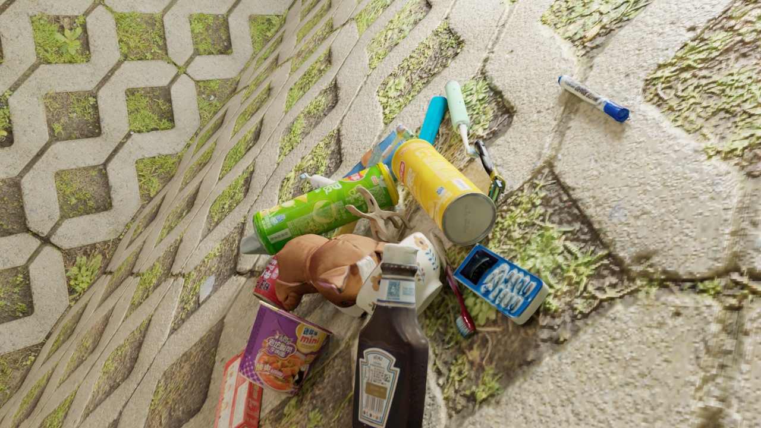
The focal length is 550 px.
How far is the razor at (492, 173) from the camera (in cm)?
71.1
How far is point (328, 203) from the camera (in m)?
0.80
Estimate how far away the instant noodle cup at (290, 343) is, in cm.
73.1
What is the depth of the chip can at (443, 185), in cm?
72.6
